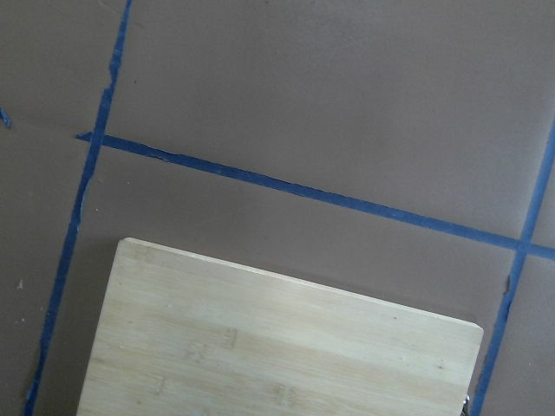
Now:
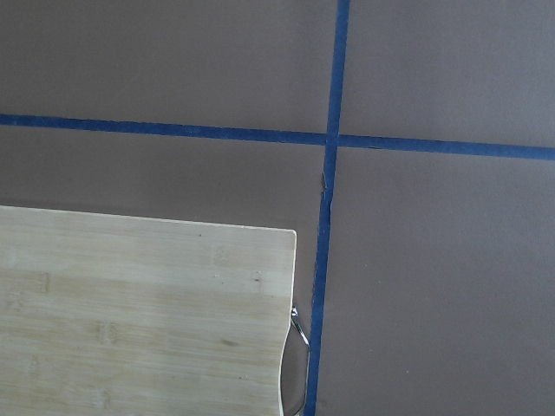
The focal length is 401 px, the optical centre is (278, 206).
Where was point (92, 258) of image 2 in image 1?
[284, 322]
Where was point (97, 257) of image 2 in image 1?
[289, 322]
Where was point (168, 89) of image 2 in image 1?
[380, 170]
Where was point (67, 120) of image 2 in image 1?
[274, 180]
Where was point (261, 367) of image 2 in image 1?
out of view
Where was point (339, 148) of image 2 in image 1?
[528, 256]
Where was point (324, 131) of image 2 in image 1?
[518, 237]
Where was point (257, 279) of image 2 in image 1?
[440, 366]
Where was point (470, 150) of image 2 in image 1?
out of view
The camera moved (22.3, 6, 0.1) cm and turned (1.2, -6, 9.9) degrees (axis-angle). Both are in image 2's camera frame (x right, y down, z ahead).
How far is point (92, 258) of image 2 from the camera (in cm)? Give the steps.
In image 1: (284, 322)
Lens distortion: small
Corrected for the turn = (284, 322) rotated by (-1.2, 6, -9.9) degrees = (347, 326)
Disparity in x = 347 - 92 = 255 px
Pixels from centre = 347 - 278 = 69 px
Depth = (focal length * move right - pixels from centre * move ahead) / disparity = (401 * 22.3 - 69 * 0.1) / 255 = (8942.3 - 6.9) / 255 = 8935.4 / 255 = 35.0 cm
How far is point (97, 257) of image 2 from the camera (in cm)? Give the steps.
In image 1: (289, 322)
Lens distortion: small
Corrected for the turn = (289, 322) rotated by (-1.2, 6, -9.9) degrees = (352, 325)
Disparity in x = 352 - 97 = 255 px
Pixels from centre = 352 - 278 = 74 px
Depth = (focal length * move right - pixels from centre * move ahead) / disparity = (401 * 22.3 - 74 * 0.1) / 255 = (8942.3 - 7.4) / 255 = 8934.9 / 255 = 35.0 cm
